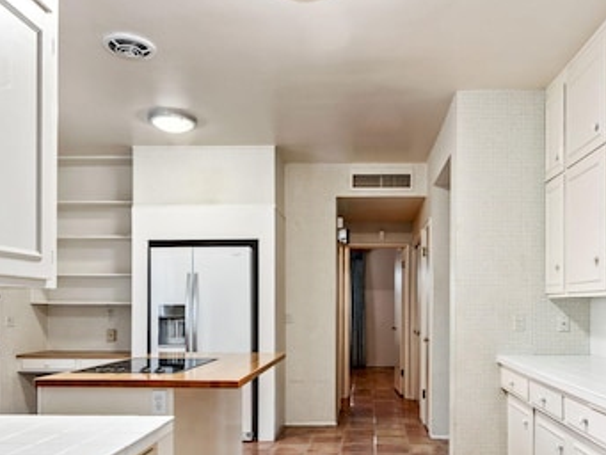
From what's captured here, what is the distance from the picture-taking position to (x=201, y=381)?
2.53 meters

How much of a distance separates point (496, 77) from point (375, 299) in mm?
7227

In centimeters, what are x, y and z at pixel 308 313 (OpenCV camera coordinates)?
(8, 89, 544)

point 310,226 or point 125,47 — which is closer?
point 125,47

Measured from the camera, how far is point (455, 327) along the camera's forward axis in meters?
3.43

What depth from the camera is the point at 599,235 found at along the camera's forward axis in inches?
101

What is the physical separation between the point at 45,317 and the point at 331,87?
153 inches

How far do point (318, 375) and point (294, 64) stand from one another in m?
3.20

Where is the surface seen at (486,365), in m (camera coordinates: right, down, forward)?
(1.23, 0.92, 3.33)

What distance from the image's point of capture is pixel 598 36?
8.67 ft

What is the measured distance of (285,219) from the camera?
5.49 m

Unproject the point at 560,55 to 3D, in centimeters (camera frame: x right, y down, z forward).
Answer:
(149, -99, 296)

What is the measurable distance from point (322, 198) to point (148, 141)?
1667 mm

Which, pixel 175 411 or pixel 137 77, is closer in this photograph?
pixel 175 411

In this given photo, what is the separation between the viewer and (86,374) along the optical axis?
9.49 feet

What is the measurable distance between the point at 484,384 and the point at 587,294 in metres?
1.00

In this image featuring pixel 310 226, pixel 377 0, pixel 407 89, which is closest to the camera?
pixel 377 0

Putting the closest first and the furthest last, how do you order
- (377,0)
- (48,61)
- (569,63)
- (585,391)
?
(48,61) → (585,391) → (377,0) → (569,63)

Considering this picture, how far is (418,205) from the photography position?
19.4ft

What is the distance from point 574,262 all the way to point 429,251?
6.76 feet

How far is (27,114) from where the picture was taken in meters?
1.50

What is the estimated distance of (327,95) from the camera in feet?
12.2

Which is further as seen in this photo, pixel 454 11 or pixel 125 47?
pixel 125 47
